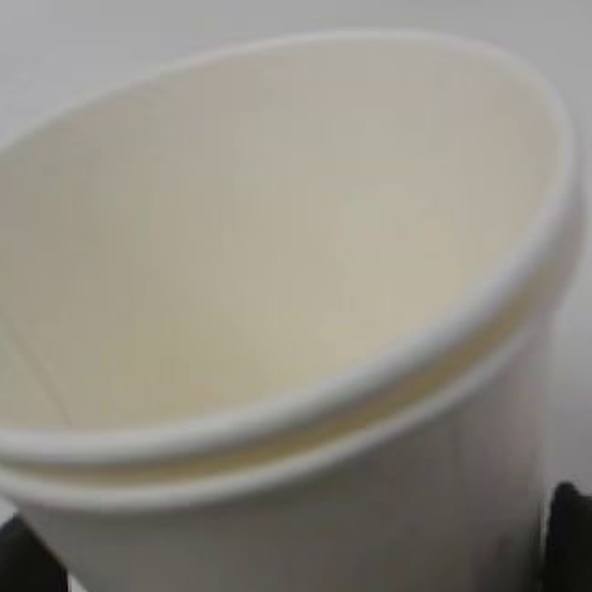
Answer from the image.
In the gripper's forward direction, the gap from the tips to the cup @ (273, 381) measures 26 mm.
